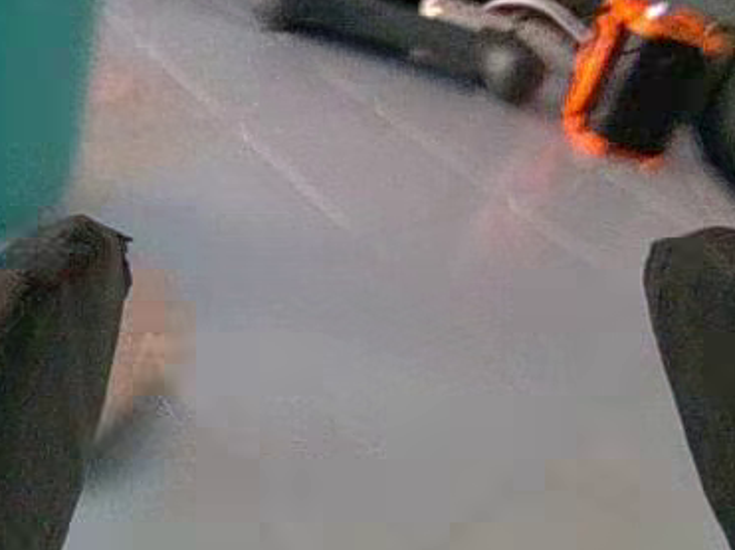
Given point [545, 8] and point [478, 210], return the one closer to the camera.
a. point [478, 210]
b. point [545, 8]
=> a.
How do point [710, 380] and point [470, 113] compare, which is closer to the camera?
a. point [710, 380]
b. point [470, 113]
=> a.
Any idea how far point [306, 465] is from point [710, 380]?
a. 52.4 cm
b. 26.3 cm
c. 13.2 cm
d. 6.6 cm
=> c.
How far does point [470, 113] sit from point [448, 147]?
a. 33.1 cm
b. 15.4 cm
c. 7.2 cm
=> c.
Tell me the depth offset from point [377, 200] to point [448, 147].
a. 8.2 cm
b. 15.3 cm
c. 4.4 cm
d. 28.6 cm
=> a.
